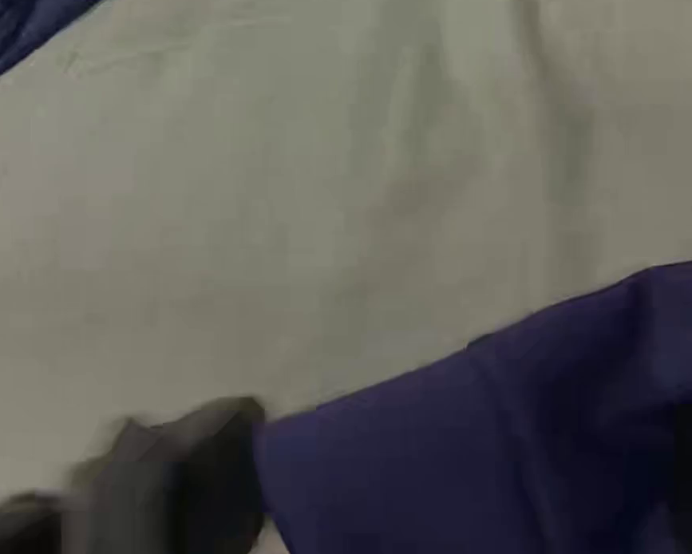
- If I'm looking through this camera, how far away is the point at [370, 17]? Roughly is fine. Tell me briefly.
- 17 cm or so.
- Tell me which of the point at [519, 61] and the point at [266, 94] is more distant from the lens. Tell me briefly.
- The point at [266, 94], I'd say.
- Distance of the point at [348, 185] from the lens? Roughly is fine. Tell me briefly.
- 14 cm.
- Is the point at [373, 287] at less than 20 cm from the camera? Reply YES or NO.
- YES
